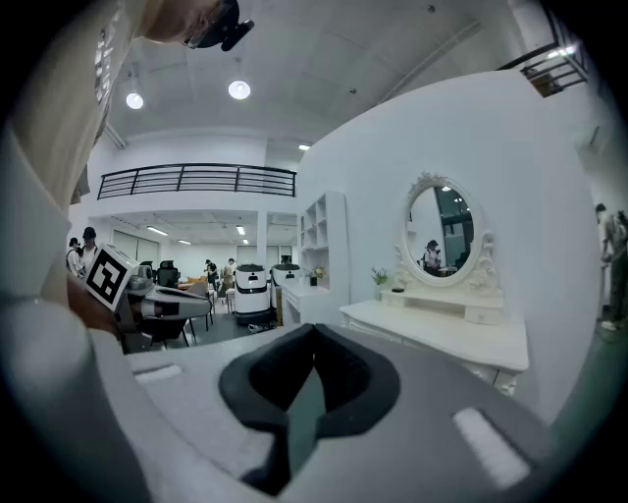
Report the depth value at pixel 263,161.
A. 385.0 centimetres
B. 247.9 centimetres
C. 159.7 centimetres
A
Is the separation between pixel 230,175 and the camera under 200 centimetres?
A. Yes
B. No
B
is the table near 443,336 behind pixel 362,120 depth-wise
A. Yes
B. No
B
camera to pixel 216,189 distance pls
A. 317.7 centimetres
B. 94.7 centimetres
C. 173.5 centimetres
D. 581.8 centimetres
A
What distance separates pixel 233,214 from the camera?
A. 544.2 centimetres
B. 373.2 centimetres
B
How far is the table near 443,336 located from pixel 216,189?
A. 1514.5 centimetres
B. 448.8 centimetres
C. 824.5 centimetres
B
